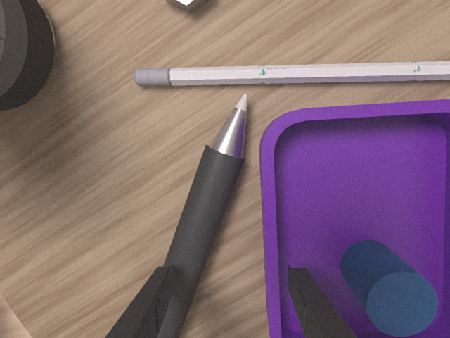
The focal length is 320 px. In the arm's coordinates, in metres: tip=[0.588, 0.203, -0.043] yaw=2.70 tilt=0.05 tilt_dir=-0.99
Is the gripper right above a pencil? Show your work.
Pencil: pixel (294, 74)
Where the gripper would land: (233, 254)
Gap right in the picture ≈ 0.024 m
Gap up in the picture ≈ 0.076 m
Picture right, in the arm's axes = (cos(yaw), sin(yaw)) = (cos(2.70), sin(2.70)) = (-0.904, 0.427)
Picture up, in the arm's axes = (-sin(yaw), cos(yaw)) = (-0.427, -0.904)
Move = gap right × picture right + gap up × picture up = 0.024 × (-0.904, 0.427) + 0.076 × (-0.427, -0.904) = (-0.054, -0.058) m
Target = tip + move = (0.588, 0.203) + (-0.054, -0.058) = (0.534, 0.145) m
Length of the move = √((-0.054)² + (-0.058)²) = 0.079 m
Lined up (within 0.02 m)? 0.079 ≥ 0.02, so no
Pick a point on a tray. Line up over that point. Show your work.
Tray: pixel (355, 202)
Where the gripper would land: (233, 254)
Gap right in the picture ≈ 0.050 m
Gap up in the picture ≈ 0.025 m
Picture right, in the arm's axes = (cos(yaw), sin(yaw)) = (cos(2.70), sin(2.70)) = (-0.904, 0.427)
Picture up, in the arm's axes = (-sin(yaw), cos(yaw)) = (-0.427, -0.904)
Move = gap right × picture right + gap up × picture up = 0.050 × (-0.904, 0.427) + 0.025 × (-0.427, -0.904) = (-0.056, -0.001) m
Target = tip + move = (0.588, 0.203) + (-0.056, -0.001) = (0.532, 0.202) m
Length of the move = √((-0.056)² + (-0.001)²) = 0.056 m
Already lined up (within 0.02 m)? 0.056 ≥ 0.02, so no
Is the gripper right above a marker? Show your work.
Marker: pixel (204, 215)
Where the gripper would land: (233, 254)
Gap right in the picture ≈ -0.010 m
Gap up in the picture ≈ 0.022 m
Picture right, in the arm's axes = (cos(yaw), sin(yaw)) = (cos(2.70), sin(2.70)) = (-0.904, 0.427)
Picture up, in the arm's axes = (-sin(yaw), cos(yaw)) = (-0.427, -0.904)
Move = gap right × picture right + gap up × picture up = -0.010 × (-0.904, 0.427) + 0.022 × (-0.427, -0.904) = (0.000, -0.024) m
Target = tip + move = (0.588, 0.203) + (0.000, -0.024) = (0.588, 0.179) m
Length of the move = √(0.000² + (-0.024)²) = 0.024 m
Lined up (within 0.02 m)? 0.024 ≥ 0.02, so no
